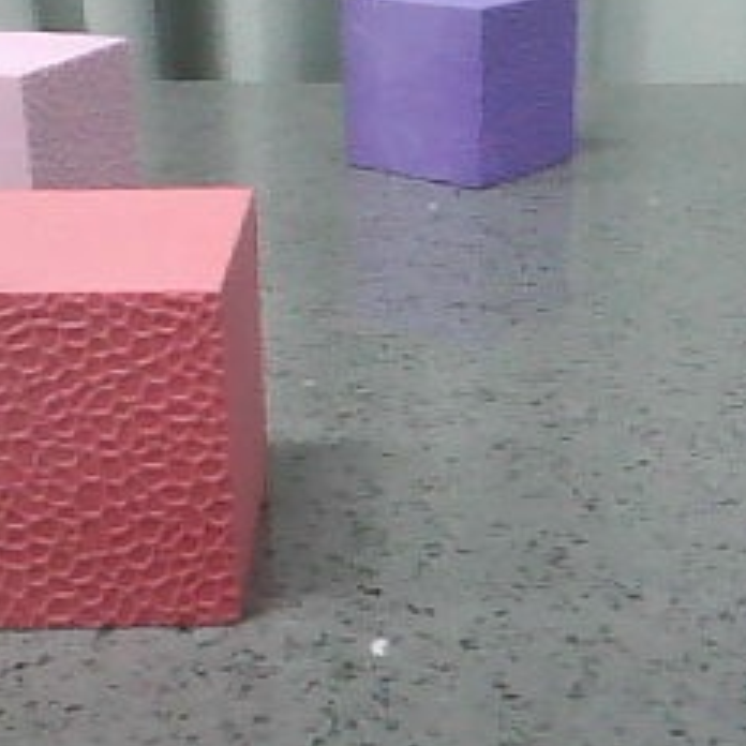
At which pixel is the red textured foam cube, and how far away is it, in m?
(59, 397), 0.250 m
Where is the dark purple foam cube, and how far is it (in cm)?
(471, 85), 51.8 cm
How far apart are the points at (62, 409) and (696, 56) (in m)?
0.52
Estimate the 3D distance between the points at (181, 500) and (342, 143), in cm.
32.1
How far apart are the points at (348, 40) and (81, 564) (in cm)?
32.2
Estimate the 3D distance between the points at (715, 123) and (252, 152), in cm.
21.2
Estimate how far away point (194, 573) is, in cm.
26.3
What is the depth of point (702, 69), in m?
0.70
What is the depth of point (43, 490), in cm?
25.6
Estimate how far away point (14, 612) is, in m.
0.26
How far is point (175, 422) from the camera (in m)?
0.25
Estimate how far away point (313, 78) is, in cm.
73.1
